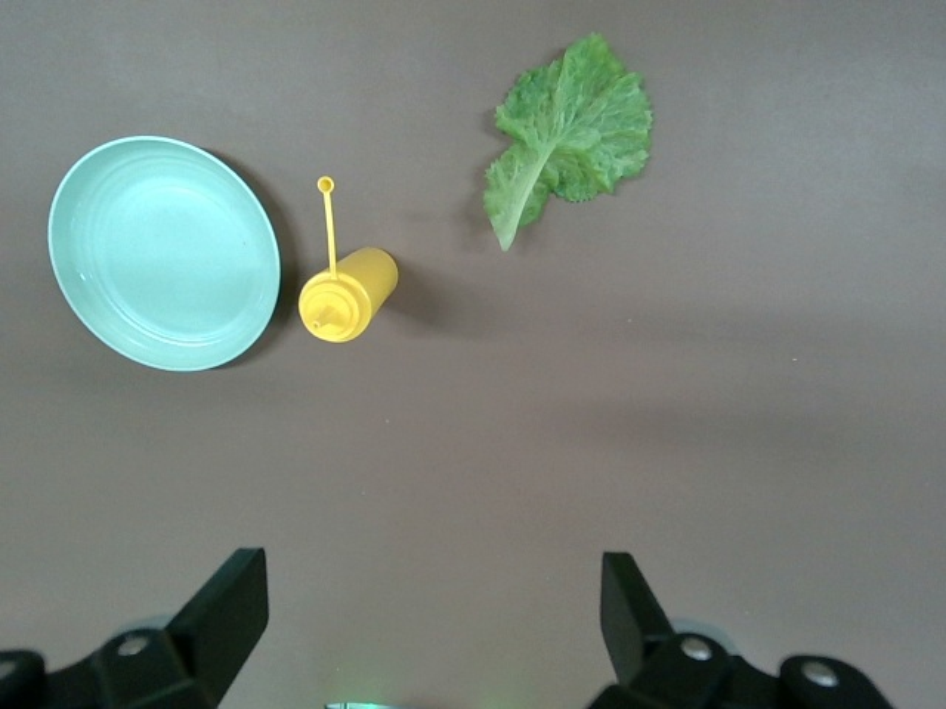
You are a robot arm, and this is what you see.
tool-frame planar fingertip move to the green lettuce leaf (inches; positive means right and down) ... (+4, -8)
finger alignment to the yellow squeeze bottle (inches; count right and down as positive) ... (-3, -3)
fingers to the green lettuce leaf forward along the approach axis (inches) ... 12
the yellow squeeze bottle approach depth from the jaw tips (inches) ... 8
